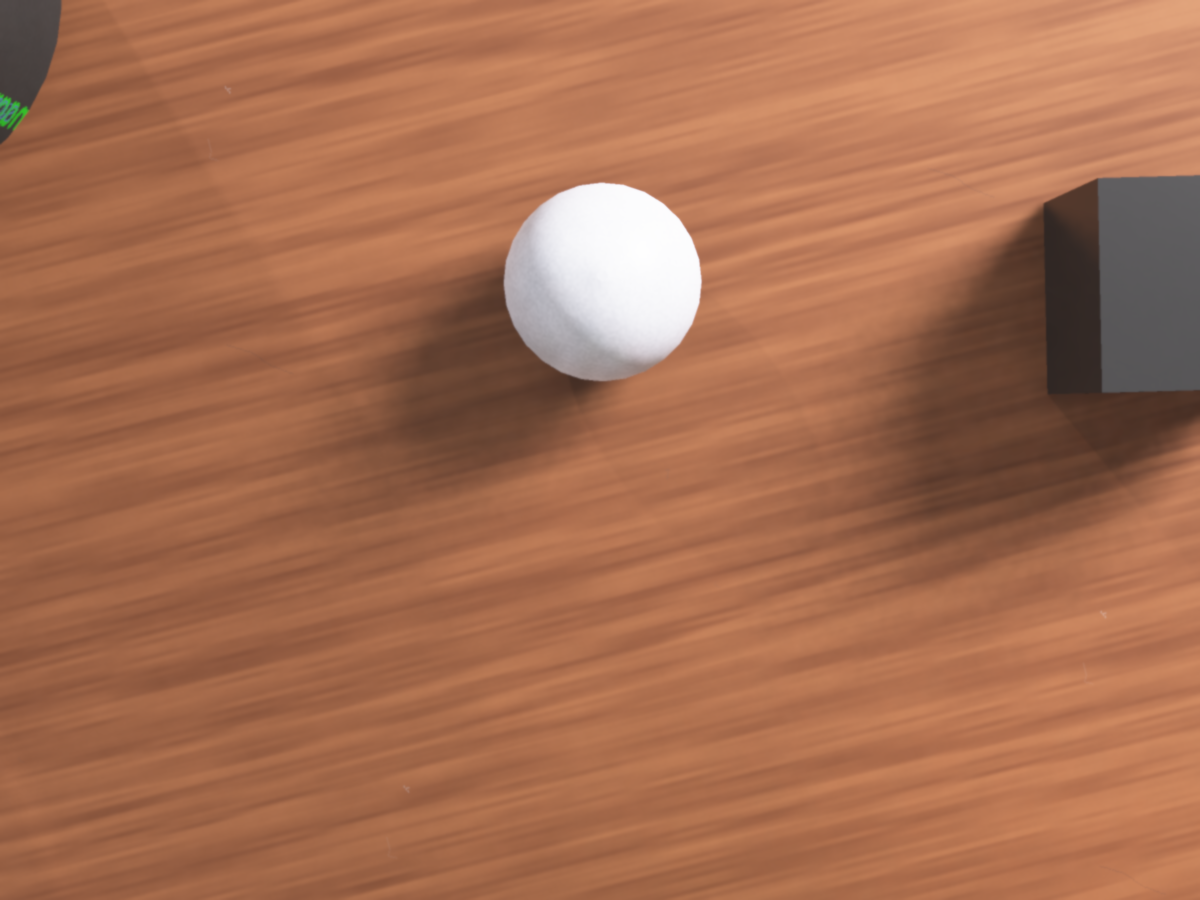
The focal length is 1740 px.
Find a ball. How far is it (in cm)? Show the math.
Pixel: (602, 282)
Edge pixels: (533, 212), (671, 351)
Apparent size = √((671 - 533)² + (351 - 212)²) = 196 px
True size ≈ 3.9 cm
Depth = focal length · true size / apparent size = 1740 · 3.9 / 196 = 34.6 cm
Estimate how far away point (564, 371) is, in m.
0.35
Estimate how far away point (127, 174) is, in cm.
37.3
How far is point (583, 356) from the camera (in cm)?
34.2
